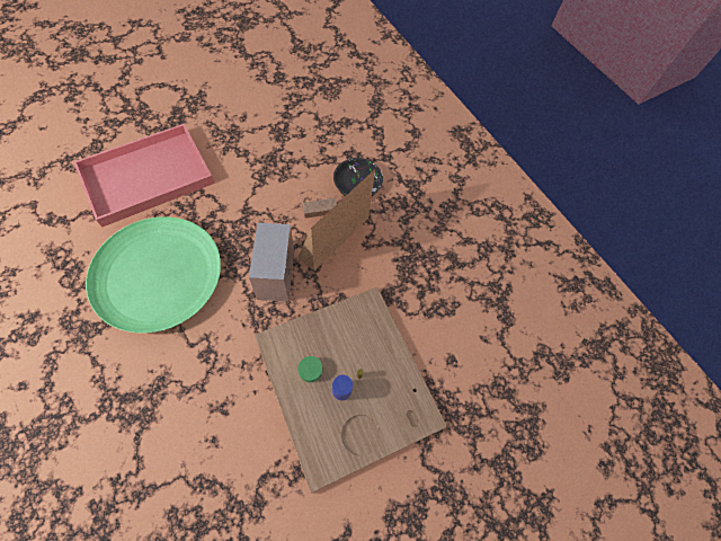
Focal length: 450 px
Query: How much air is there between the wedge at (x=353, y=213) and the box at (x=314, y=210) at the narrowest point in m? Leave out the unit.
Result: 0.008
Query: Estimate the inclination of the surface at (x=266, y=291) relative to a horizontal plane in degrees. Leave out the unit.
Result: 90
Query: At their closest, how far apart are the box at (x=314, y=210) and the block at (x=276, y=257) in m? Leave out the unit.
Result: 0.062
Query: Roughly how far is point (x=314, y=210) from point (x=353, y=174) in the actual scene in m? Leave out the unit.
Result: 0.105
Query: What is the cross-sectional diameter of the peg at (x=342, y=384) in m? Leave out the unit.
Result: 0.026
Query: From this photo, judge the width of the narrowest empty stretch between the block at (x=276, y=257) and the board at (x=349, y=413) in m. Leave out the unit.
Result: 0.033
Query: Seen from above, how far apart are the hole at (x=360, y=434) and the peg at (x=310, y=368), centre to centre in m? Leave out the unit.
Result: 0.107
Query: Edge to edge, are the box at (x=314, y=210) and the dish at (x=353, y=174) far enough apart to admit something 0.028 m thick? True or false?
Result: false
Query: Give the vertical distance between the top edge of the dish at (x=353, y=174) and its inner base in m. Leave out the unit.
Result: 0.010
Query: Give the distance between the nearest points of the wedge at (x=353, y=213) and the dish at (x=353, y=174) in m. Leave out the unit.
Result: 0.010
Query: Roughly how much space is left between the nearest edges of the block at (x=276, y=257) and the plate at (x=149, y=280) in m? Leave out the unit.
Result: 0.056
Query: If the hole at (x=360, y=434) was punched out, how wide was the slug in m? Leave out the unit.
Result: 0.050
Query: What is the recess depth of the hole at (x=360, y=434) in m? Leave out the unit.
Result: 0.004
